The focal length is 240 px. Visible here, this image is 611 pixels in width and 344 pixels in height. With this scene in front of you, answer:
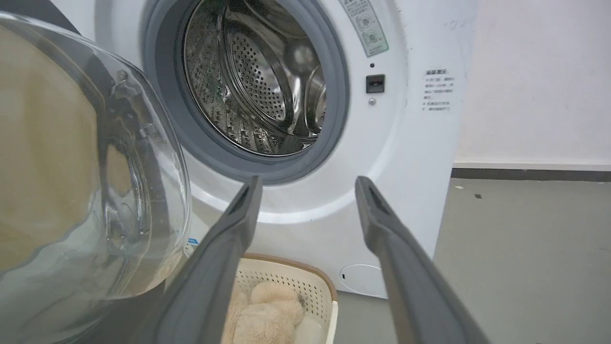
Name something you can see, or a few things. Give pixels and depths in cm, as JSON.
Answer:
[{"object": "perforated steel drum", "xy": [267, 86], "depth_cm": 73.1}, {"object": "pale plush toy", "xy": [267, 310], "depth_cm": 43.5}, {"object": "grey rubber gasket", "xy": [334, 95], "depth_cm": 31.0}]

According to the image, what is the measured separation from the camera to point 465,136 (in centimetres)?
75.5

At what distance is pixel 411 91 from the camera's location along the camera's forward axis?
0.266 metres

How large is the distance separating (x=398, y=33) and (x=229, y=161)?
0.349 m

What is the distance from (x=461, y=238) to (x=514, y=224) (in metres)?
0.167

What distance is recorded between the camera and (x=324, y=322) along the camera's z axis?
487 mm

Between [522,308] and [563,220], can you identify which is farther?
[563,220]

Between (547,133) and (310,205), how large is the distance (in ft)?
2.591

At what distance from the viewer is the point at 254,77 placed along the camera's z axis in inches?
28.70

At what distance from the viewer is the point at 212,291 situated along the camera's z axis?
2.52 inches

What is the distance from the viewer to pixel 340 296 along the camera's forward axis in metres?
0.550

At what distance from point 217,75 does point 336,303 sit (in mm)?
664

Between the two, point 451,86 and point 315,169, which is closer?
point 451,86

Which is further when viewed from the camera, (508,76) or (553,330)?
(508,76)

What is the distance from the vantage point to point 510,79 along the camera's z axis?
63.6cm

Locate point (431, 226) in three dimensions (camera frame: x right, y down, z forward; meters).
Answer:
(0.198, 0.088, 0.362)

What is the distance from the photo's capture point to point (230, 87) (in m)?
0.742

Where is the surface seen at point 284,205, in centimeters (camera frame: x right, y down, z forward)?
(-3.7, 6.8, 45.2)
